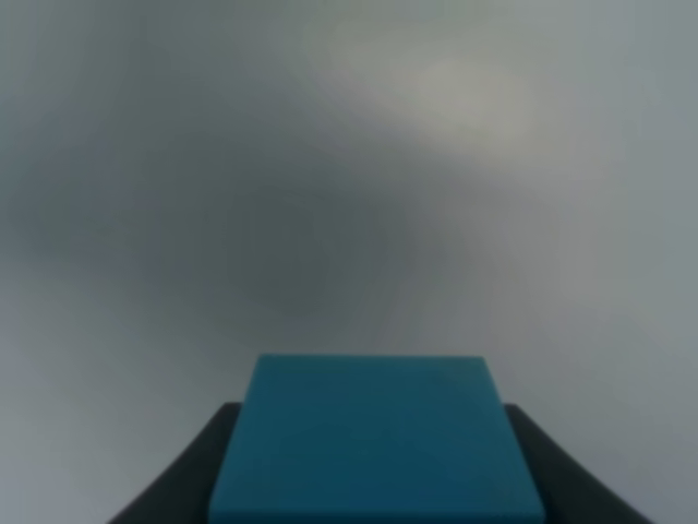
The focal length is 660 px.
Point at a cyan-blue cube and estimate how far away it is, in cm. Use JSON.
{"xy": [343, 439], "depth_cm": 9.6}
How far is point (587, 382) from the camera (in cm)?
20.6
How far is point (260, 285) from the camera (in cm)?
19.2
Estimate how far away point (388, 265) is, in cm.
19.2
